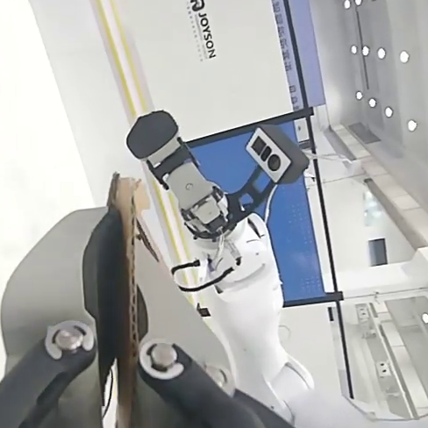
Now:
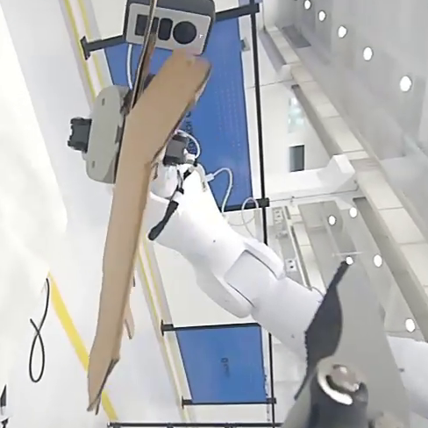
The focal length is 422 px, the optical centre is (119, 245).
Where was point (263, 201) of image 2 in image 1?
[336, 295]
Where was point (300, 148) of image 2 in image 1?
[380, 241]
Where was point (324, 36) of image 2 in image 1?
[394, 131]
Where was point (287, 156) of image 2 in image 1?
[367, 250]
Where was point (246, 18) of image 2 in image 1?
[302, 121]
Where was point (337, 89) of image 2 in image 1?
[415, 180]
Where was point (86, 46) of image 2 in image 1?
hidden
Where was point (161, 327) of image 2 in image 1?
out of view
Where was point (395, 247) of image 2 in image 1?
out of view
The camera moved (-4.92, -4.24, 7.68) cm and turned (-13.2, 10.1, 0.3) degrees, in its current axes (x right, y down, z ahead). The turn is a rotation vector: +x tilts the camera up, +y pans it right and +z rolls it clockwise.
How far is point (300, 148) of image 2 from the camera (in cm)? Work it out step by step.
Match in image 1: (380, 241)
Lens distortion: too large to triangulate
Estimated depth: about 639.7 cm
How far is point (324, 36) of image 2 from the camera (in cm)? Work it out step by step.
Match in image 1: (394, 131)
Lens distortion: too large to triangulate
Estimated depth: about 640.6 cm
